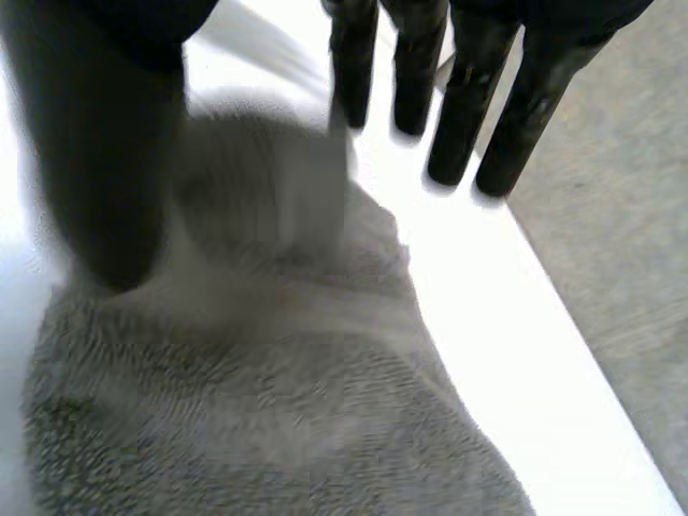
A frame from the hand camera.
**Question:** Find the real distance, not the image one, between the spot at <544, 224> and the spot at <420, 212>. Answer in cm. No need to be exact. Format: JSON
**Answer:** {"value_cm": 30}

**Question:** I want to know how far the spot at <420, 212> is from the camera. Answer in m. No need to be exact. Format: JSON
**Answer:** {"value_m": 0.44}

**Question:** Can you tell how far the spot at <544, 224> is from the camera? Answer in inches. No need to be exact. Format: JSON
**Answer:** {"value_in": 25}

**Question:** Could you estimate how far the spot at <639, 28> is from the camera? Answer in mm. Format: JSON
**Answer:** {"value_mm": 589}

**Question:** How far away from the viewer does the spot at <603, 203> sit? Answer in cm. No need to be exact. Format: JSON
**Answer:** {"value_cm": 58}

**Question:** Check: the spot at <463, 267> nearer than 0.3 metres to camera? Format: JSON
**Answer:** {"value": false}

